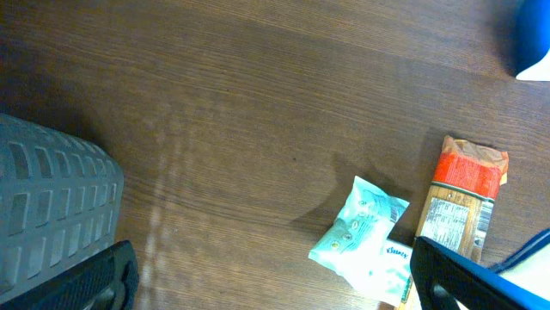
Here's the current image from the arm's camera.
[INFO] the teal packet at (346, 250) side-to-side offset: Right by 86 mm
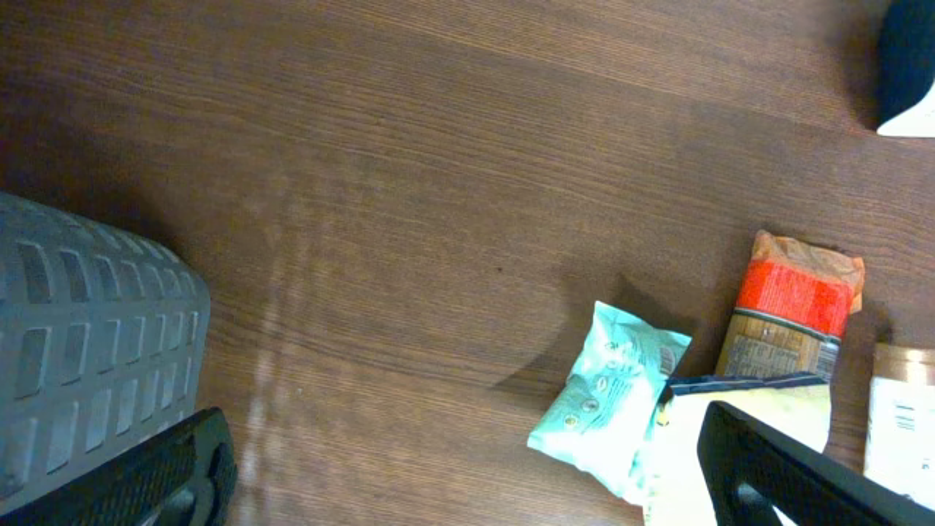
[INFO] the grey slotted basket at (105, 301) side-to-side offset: Left by 175 mm
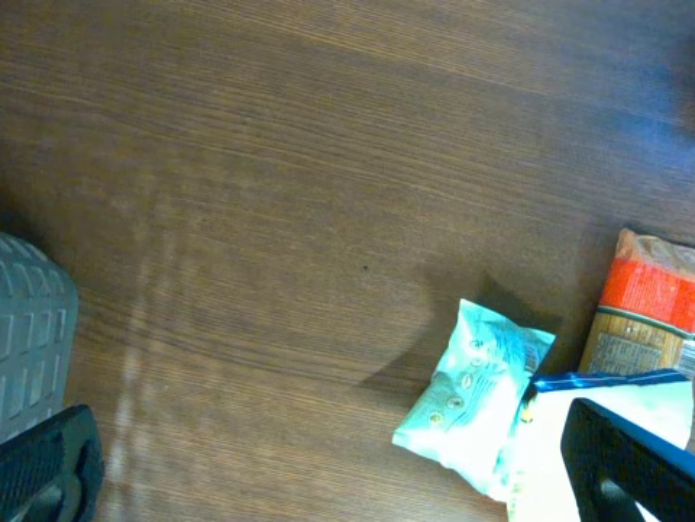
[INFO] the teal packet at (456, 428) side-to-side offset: Right by 88 mm
